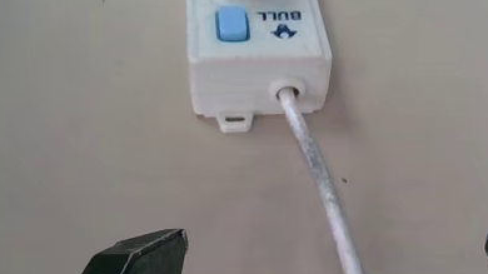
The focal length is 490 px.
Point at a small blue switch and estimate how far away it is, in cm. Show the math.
Position in the image: (230, 24)
Endpoints: (215, 25), (248, 23)
Size in the image = √((248 − 215)² + (25 − 23)²) = 33 px
Actual size ≈ 1.2 cm
Distance = focal length × actual size ÷ size in the image = 490 × 1.2 ÷ 33 = 17.8 cm
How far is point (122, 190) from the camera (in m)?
0.18
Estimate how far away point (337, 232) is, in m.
0.16
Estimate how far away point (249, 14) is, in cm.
19.6
